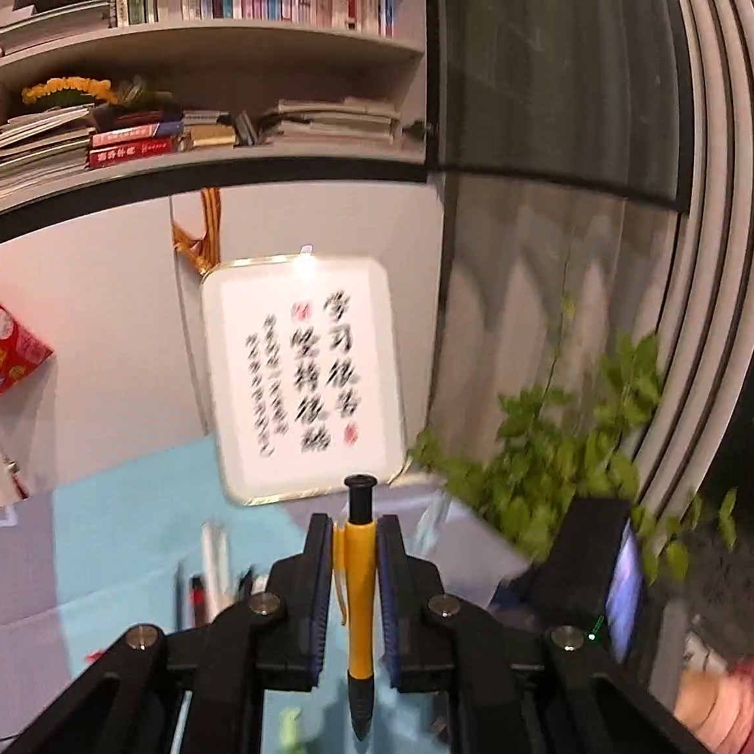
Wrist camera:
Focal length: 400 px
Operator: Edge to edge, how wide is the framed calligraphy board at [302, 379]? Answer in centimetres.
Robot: about 18.8 centimetres
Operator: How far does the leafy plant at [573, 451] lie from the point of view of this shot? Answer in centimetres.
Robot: about 62.4 centimetres
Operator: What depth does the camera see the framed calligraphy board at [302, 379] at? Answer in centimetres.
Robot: about 38.9 centimetres
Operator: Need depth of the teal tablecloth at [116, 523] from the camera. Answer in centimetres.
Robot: about 35.8 centimetres
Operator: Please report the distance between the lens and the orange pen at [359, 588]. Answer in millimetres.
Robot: about 121 millimetres
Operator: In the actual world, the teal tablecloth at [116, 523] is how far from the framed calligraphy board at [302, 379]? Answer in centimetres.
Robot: about 25.2 centimetres
